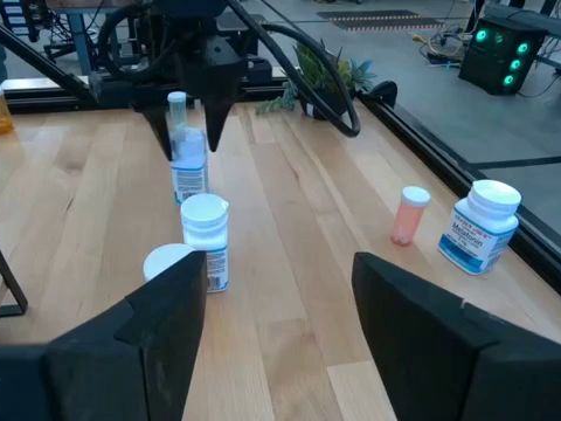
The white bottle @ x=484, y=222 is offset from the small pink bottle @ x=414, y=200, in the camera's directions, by 5.2 centimeters right, 2.1 centimeters down and 2.9 centimeters back.
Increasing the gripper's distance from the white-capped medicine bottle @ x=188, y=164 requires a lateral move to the right.
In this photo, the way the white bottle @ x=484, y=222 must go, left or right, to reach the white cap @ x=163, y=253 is left.
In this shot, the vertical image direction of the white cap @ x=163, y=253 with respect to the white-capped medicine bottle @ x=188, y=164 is down.
